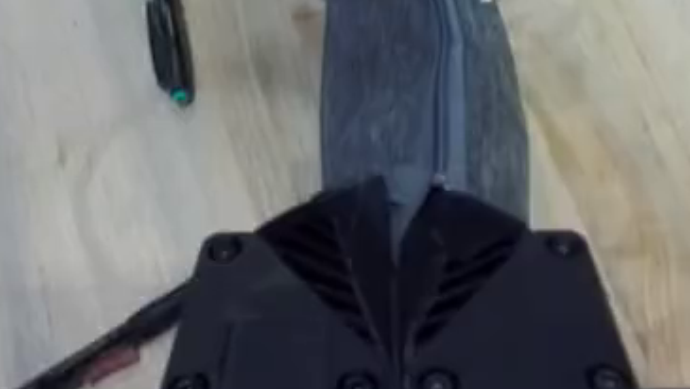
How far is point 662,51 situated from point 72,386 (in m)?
0.302

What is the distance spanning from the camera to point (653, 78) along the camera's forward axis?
31.8cm

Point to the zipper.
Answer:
(443, 61)

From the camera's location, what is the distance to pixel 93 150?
1.066 feet

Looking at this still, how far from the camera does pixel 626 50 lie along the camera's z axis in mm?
322

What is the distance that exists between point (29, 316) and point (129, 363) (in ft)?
0.161

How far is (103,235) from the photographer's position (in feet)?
1.031

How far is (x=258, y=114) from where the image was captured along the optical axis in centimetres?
32.5

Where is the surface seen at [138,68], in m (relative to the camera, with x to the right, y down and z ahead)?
(-0.098, -0.061, 0.334)

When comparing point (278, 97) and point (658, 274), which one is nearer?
point (658, 274)

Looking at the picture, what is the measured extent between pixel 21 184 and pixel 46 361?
80 mm

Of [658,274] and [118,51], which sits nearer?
[658,274]

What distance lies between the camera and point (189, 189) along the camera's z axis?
1.041ft

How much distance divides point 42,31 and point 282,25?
0.384ft

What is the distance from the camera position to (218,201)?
31.5cm

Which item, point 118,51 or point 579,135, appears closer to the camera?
point 579,135

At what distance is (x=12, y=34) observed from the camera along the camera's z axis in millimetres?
343

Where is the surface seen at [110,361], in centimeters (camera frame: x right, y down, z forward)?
(-9.5, 6.8, 29.5)
